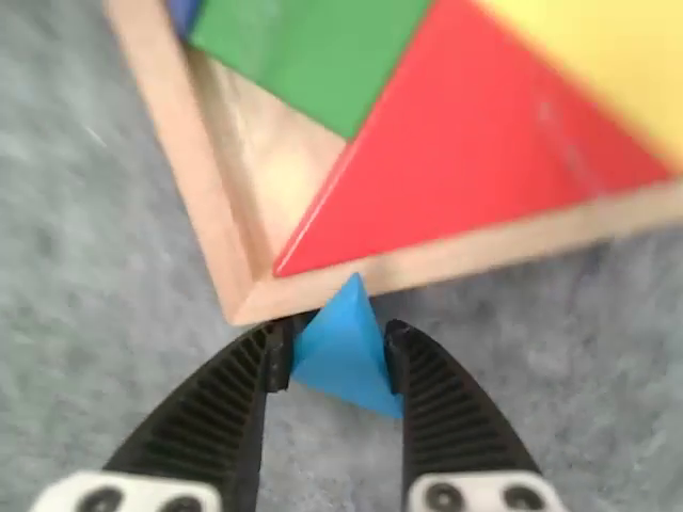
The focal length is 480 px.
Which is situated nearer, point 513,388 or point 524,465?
point 524,465

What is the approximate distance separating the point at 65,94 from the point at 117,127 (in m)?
0.01

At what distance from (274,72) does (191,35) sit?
0.02 metres

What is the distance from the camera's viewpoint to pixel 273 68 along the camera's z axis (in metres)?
0.10

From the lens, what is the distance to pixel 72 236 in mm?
114

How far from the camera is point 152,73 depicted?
9.9 centimetres

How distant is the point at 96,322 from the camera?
4.86 inches

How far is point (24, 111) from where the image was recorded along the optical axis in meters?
0.10

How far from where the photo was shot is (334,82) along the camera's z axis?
10.5cm

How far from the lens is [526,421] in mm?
150

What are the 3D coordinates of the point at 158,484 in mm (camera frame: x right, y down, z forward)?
(-27, 36, 74)

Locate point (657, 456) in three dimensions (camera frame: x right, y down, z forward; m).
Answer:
(0.107, 0.068, 0.160)

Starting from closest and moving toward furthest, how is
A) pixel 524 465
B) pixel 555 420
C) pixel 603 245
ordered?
pixel 524 465 < pixel 603 245 < pixel 555 420

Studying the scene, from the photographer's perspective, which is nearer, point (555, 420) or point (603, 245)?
point (603, 245)

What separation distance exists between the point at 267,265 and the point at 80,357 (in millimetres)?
56

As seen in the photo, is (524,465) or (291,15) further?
(291,15)

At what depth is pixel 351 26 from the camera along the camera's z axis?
102 millimetres

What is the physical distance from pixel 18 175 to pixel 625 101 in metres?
0.14

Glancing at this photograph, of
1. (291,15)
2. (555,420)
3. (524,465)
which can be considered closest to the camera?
(524,465)

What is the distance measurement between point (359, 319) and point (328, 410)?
0.05 meters

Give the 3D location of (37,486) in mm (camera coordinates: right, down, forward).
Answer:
(-86, 69, 140)

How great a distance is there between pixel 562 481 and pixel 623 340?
0.05 m

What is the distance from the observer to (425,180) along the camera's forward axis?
112mm
